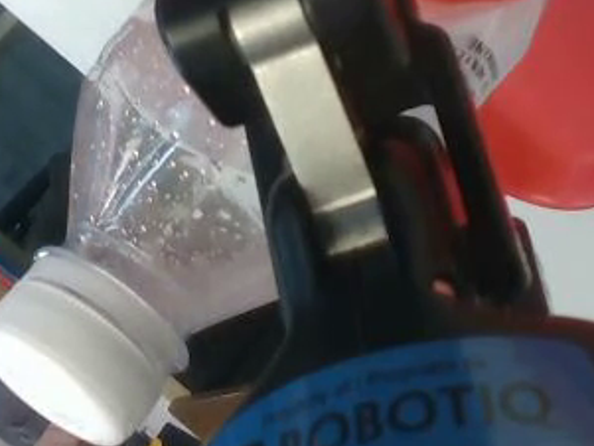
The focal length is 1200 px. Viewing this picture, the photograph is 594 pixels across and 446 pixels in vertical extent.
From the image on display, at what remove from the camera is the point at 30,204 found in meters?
1.733

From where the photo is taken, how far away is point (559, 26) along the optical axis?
0.407 metres

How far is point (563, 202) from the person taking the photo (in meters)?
0.460

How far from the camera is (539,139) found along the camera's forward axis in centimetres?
45.8

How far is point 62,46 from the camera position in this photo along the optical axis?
633 mm

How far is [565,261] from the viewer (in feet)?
1.714

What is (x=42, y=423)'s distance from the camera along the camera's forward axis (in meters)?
1.306

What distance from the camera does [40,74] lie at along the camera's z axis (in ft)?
8.486

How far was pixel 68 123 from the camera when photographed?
2700mm
